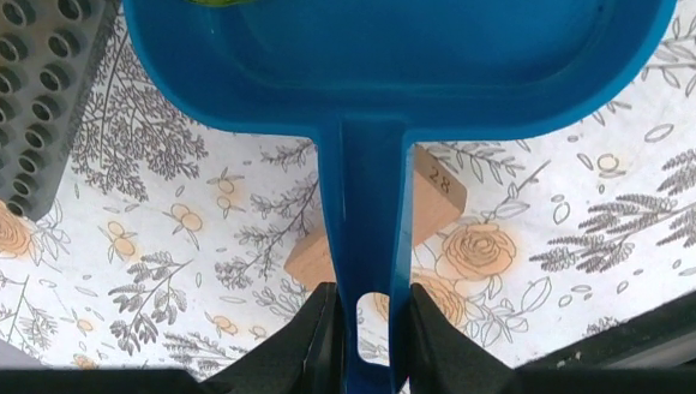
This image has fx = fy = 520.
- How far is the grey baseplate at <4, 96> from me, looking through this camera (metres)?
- That's 0.20 metres.
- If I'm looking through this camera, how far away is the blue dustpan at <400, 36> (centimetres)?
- It's roughly 13 centimetres from the lens.
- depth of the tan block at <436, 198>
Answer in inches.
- I'd estimate 7 inches.
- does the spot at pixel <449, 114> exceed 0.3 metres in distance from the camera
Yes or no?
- No.
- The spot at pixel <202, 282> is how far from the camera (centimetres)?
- The spot at pixel <202, 282> sits about 25 centimetres away.
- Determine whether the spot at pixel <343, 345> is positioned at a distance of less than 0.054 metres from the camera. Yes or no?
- No.
